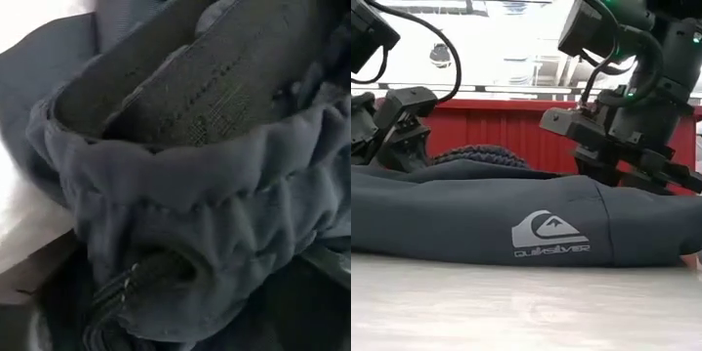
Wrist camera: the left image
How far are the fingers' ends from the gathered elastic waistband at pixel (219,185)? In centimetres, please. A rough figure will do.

about 5 centimetres

